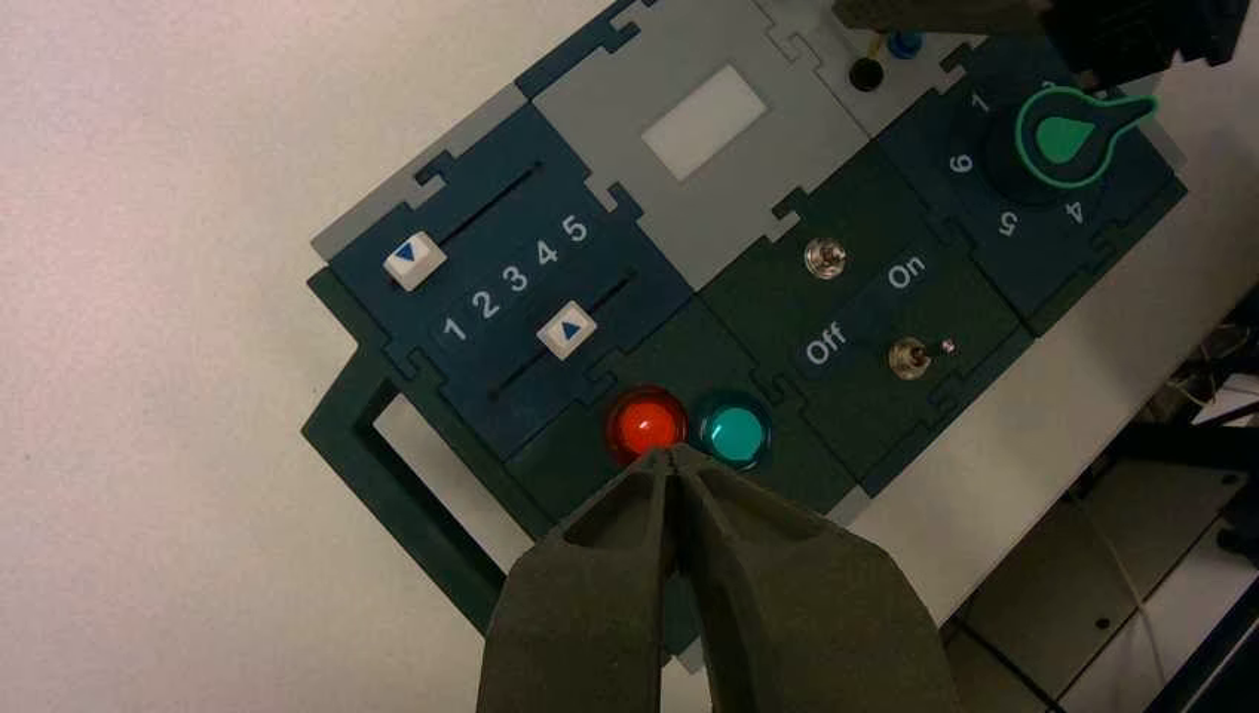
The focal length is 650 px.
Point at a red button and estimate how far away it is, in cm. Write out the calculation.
Pixel: (646, 425)
Opposite edges: (608, 437), (680, 408)
Size in pixels = √((680 − 608)² + (437 − 408)²) = 78 px
Actual size ≈ 2.9 cm
Distance from the camera = focal length × actual size ÷ size in pixels = 650 × 2.9 ÷ 78 = 24.2 cm
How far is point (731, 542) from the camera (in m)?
0.088
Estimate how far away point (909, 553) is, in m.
0.347
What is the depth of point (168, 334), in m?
0.311
